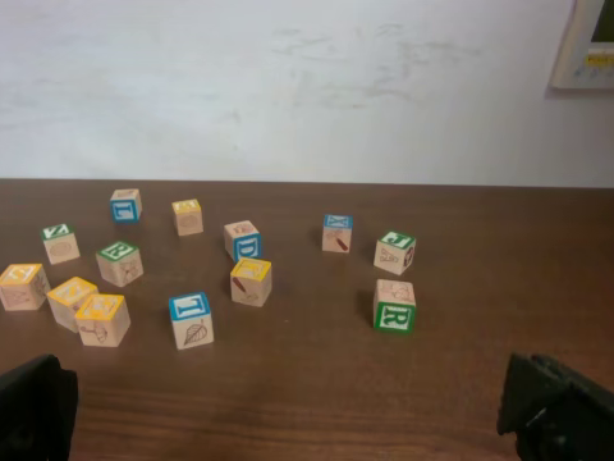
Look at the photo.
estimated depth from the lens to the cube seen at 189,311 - 13 inches.
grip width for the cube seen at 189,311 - 1 inch.
